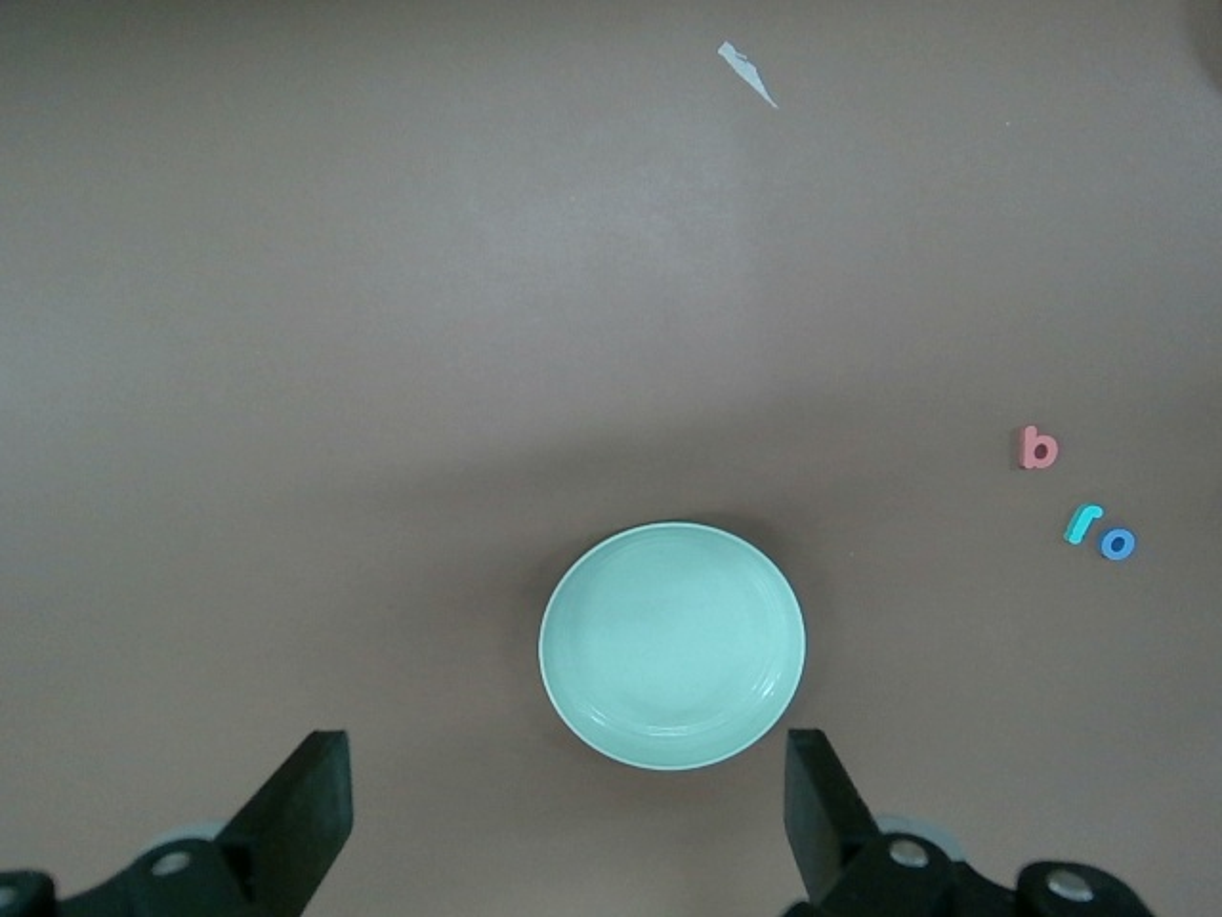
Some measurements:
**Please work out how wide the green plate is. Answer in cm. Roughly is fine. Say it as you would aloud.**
twenty centimetres

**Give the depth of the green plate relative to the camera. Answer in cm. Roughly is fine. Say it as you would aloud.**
fifty-seven centimetres

